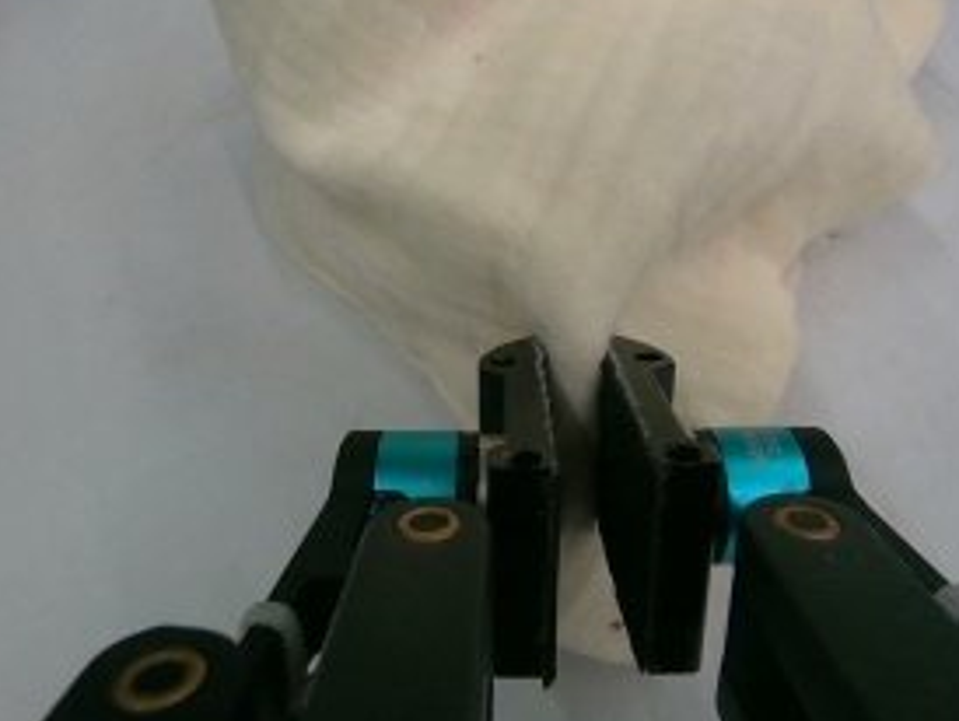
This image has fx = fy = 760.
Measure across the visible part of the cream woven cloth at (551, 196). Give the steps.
Physical size ≈ 13.1 cm
Opposite edges: (257, 196), (901, 196)
Size in the image = 901 - 257 = 644 px
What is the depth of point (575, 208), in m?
0.107
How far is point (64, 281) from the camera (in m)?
0.164
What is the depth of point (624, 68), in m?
0.110
